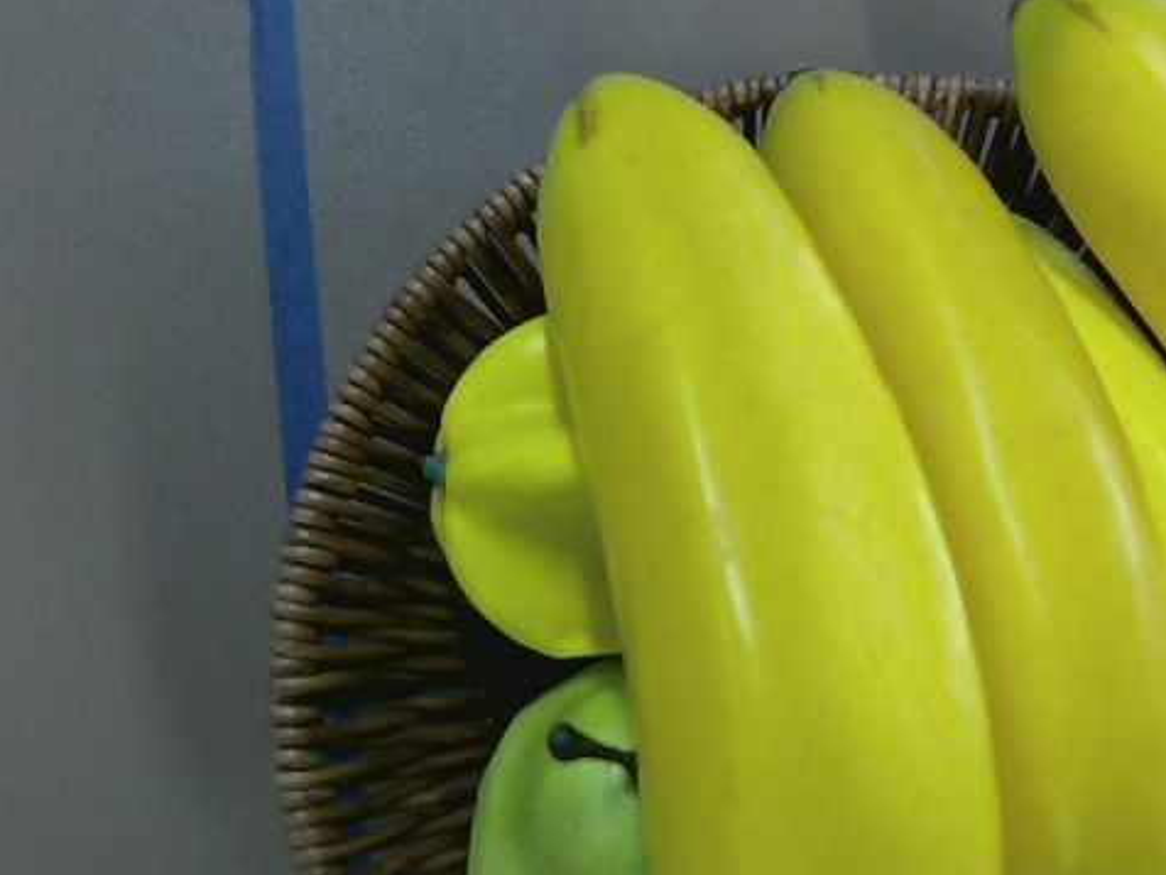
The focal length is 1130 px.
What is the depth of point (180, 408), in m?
0.237
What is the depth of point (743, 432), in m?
0.136
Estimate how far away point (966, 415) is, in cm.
14.7
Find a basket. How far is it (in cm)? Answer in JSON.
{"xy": [398, 687], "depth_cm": 21.4}
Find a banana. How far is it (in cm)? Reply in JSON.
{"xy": [812, 721], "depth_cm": 12.7}
